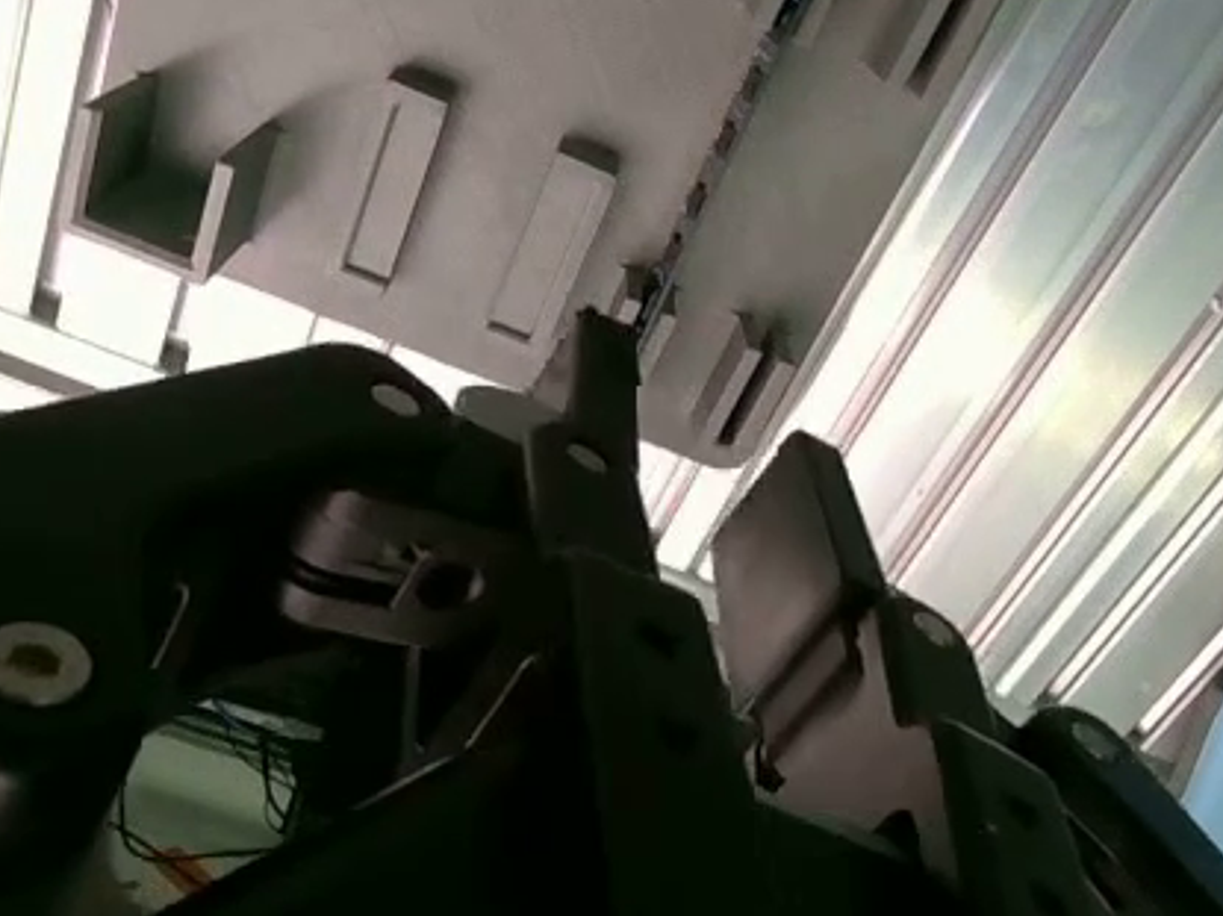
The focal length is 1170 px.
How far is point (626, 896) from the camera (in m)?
0.070
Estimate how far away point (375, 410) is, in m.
0.109
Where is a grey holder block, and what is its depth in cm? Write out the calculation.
Pixel: (172, 216)
Opposite edges: (75, 138), (258, 213)
Size in the image = √((258 - 75)² + (213 - 138)²) = 198 px
Real size ≈ 4.9 cm
Depth = focal length × real size / size in the image = 1170 × 4.9 / 198 = 29.0 cm
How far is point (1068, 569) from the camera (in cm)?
38.7
